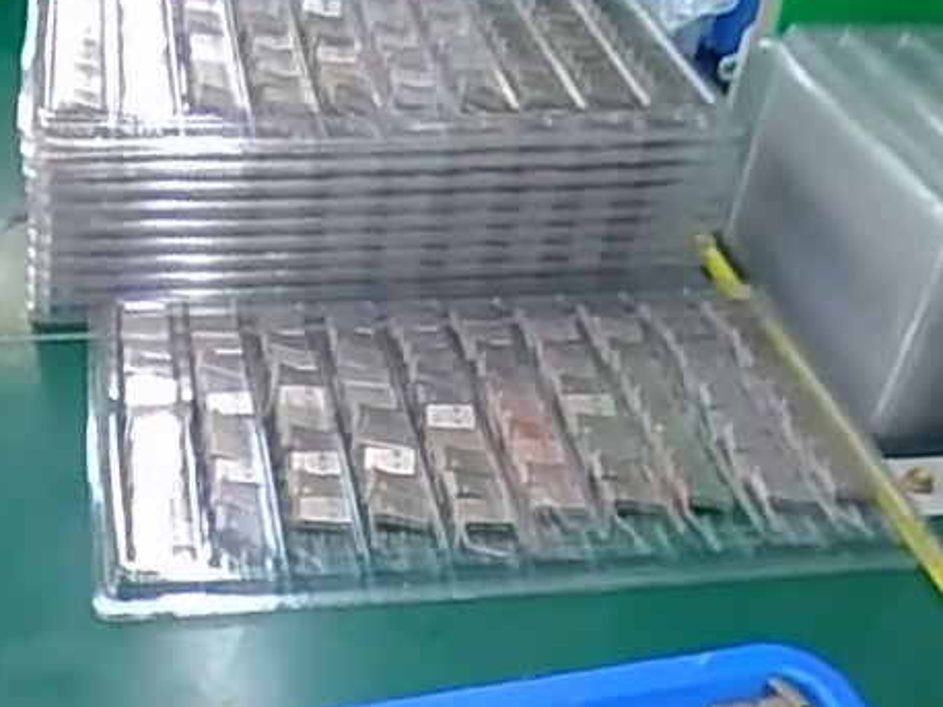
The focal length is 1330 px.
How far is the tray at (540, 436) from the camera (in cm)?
51.4
